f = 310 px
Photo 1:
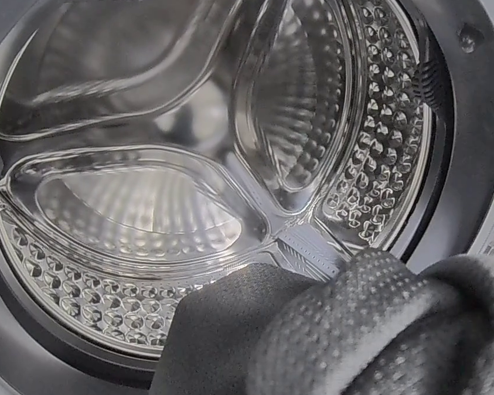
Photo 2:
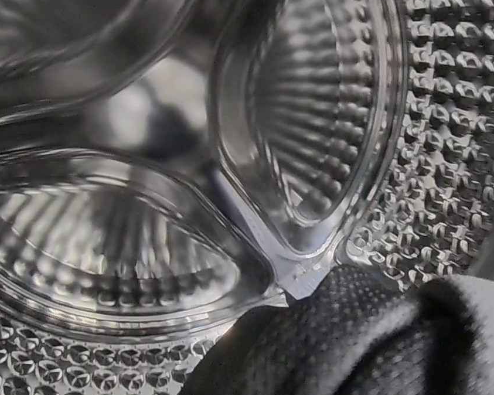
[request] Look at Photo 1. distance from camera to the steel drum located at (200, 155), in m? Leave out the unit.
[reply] 0.397
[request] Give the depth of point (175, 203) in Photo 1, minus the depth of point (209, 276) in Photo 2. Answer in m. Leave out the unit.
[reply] 0.094
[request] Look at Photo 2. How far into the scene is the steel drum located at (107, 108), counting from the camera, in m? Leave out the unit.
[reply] 0.233
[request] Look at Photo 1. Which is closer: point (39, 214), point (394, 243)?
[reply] point (394, 243)
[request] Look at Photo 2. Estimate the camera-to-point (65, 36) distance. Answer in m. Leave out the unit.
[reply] 0.203
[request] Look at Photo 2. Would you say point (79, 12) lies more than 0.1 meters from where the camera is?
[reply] yes
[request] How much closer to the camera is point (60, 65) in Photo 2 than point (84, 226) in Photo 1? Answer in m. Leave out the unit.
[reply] 0.192
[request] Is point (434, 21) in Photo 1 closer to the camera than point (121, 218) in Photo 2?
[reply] yes
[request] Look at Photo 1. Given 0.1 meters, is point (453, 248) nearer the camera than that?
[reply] no
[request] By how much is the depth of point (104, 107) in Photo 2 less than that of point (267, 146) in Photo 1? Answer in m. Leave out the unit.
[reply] 0.195
